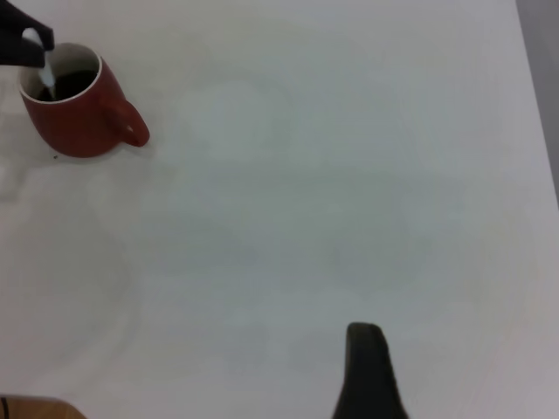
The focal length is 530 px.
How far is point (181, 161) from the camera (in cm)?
57.4
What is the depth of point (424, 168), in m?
0.57
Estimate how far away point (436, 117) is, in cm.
60.2
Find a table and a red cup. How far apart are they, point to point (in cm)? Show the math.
Table: at (332, 175), depth: about 56.5 cm
Red cup: at (73, 108), depth: about 50.9 cm
Gap in the image plane: about 25.9 cm
Depth gap = 56.5 - 50.9 = 5.6 cm
Total distance = sqrt(gap in the image plane^2 + depth gap^2) = sqrt(25.9^2 + 5.6^2) = 26.5 cm
